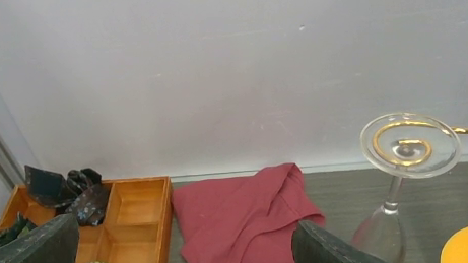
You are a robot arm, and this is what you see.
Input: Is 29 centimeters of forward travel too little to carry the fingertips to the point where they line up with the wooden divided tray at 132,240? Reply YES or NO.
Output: NO
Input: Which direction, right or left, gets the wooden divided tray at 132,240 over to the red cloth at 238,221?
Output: Right
